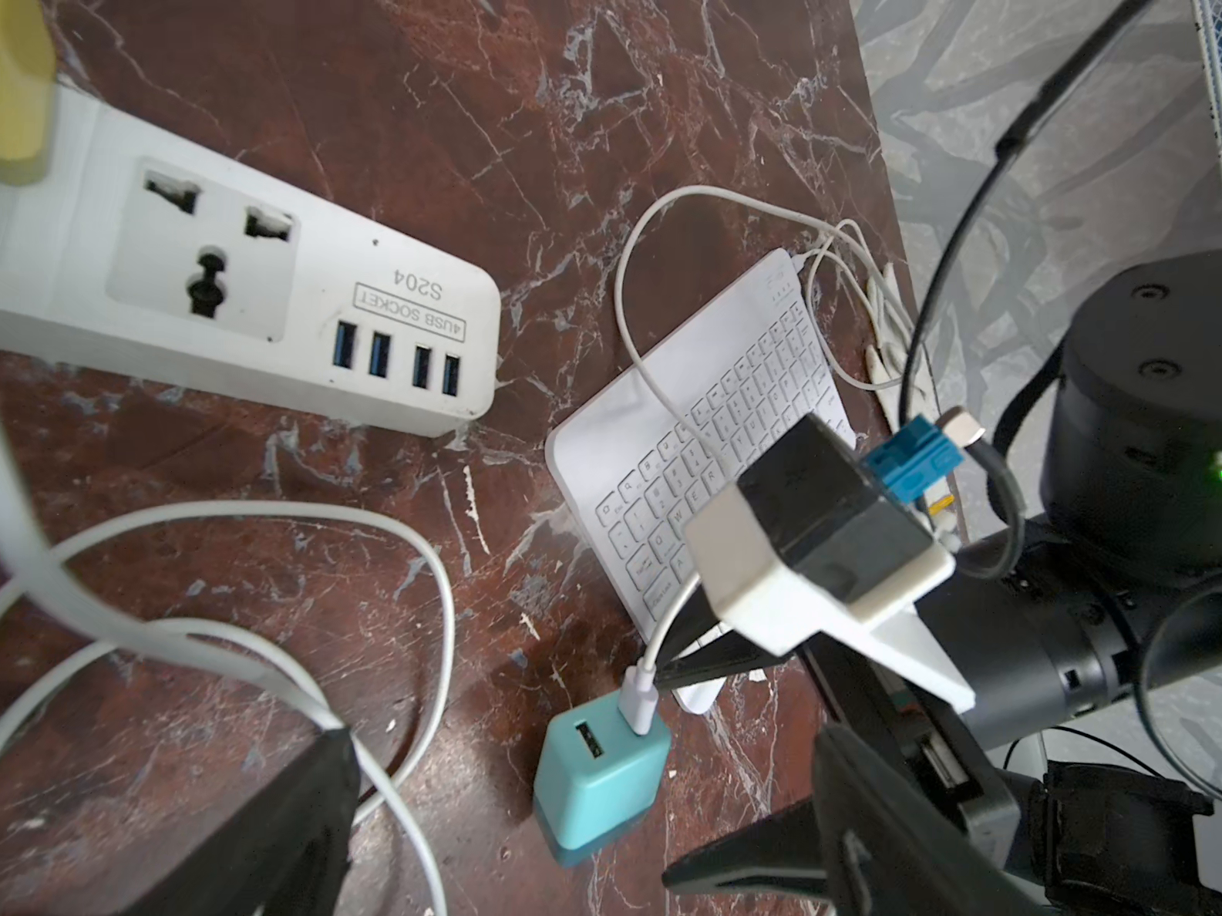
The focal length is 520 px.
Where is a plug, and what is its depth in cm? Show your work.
Position in the image: (599, 772)
Edges: (535, 810), (666, 727)
Size in pixels = sqrt((666 - 535)^2 + (810 - 727)^2) = 155 px
Physical size: about 5.3 cm
Depth = focal length * physical size / size in pixels = 520 * 5.3 / 155 = 17.8 cm
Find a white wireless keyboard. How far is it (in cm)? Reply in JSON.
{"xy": [738, 364], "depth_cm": 30.7}
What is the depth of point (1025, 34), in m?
0.49
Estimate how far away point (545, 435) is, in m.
0.22
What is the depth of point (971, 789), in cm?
13.6
